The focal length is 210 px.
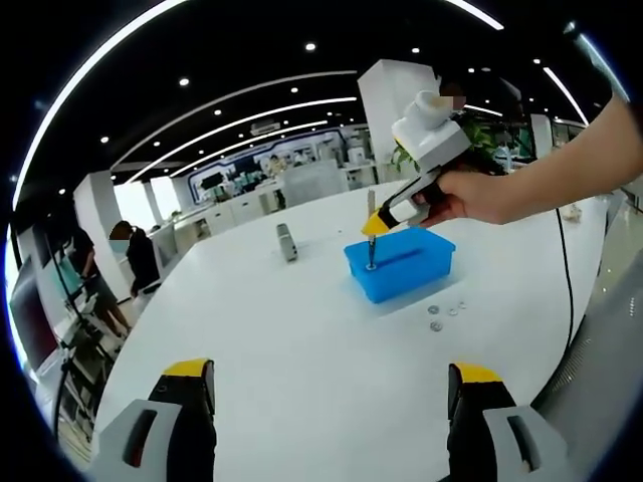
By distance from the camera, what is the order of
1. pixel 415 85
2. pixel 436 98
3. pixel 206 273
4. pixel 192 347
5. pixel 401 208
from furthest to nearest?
pixel 415 85 → pixel 206 273 → pixel 192 347 → pixel 401 208 → pixel 436 98

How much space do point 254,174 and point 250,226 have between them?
15.792 feet

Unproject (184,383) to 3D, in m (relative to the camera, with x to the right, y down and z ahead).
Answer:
(-0.063, 0.052, 0.061)

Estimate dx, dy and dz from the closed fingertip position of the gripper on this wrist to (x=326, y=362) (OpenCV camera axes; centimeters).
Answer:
(-1.2, 7.0, 12.8)

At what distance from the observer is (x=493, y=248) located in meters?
0.363

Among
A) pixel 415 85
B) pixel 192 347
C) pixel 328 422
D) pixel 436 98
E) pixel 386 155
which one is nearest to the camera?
pixel 436 98

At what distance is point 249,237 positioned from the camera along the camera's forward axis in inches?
31.74

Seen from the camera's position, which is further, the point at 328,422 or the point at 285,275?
the point at 285,275

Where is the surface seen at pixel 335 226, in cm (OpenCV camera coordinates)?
(0.7, -10.7, 67.8)

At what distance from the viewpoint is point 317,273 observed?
1.442 feet

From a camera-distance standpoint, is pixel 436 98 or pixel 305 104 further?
pixel 305 104

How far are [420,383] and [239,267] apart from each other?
0.531 meters

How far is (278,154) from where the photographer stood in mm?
5035

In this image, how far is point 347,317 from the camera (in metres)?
0.307

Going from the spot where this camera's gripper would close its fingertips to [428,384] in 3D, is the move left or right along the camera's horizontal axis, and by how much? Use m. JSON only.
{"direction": "right", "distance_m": 0.099}

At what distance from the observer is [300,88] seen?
131.09 inches

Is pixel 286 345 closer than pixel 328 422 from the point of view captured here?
No

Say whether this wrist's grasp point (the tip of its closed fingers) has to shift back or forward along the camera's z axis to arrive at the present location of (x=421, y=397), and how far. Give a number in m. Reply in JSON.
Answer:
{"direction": "forward", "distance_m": 0.055}

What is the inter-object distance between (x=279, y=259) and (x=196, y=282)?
11.08 inches

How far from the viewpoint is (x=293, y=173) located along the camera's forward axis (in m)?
1.696

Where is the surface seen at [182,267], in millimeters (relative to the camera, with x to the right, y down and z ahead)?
(-617, 33, 708)

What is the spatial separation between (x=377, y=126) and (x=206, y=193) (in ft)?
14.497

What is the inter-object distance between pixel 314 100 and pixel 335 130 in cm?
116.5

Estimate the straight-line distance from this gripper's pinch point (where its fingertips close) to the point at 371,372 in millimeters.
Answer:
130

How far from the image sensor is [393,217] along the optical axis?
0.801 ft

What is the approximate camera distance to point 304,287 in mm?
403

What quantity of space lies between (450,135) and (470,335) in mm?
235
